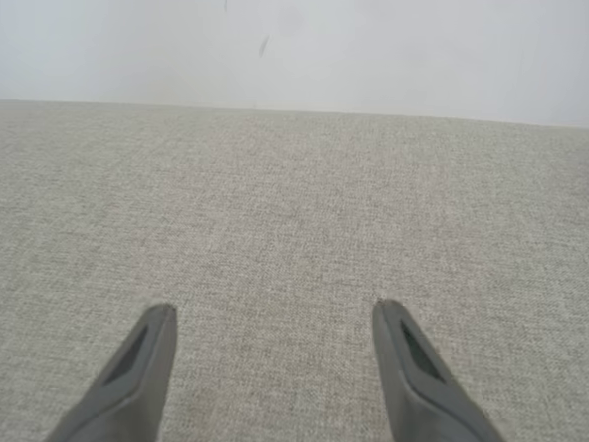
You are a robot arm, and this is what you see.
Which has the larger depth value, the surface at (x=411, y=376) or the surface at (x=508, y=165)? surface at (x=508, y=165)
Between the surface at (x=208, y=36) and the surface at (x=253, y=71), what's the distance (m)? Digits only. 0.051
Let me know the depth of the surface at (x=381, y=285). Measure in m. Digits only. 0.167
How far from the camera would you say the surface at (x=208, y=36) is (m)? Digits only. 0.492
